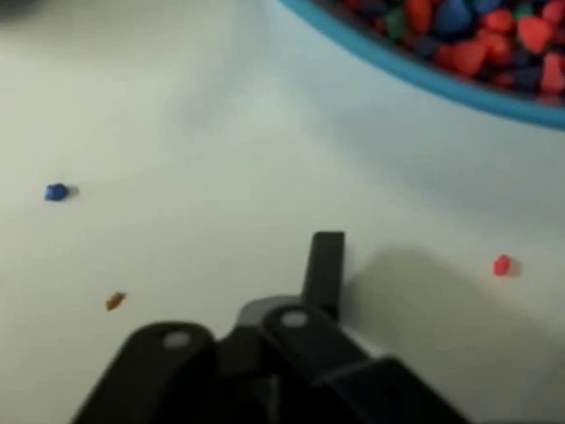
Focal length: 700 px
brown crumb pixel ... [115, 300]
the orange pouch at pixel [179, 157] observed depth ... No orange pouch in view
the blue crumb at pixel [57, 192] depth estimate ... 17.8cm
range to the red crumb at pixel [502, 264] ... 16.3cm
